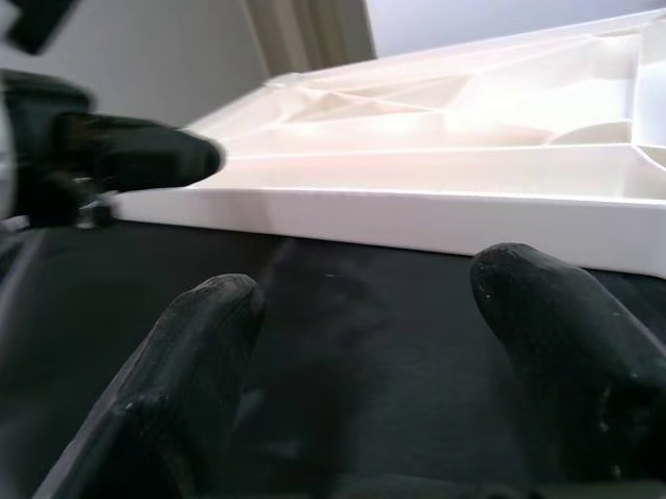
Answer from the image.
Query: At what distance from the camera does the spot at (160, 158) appear? In mm, please. Answer in JSON.
Result: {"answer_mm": 193}
Query: Check whether the spot at (485, 291) lies at a greater depth than the spot at (347, 468). Answer in JSON.
Result: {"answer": false}
Query: The spot at (330, 465) or the spot at (333, 332), farther from camera? Answer in JSON.
Result: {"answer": "spot at (333, 332)"}
Query: I want to know how far the spot at (160, 158) is from the spot at (485, 291). In mm, please. Answer in JSON.
Result: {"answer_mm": 158}
Query: the camera and the spot at (382, 403) more than 90 mm apart? Answer in JSON.
Result: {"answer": true}
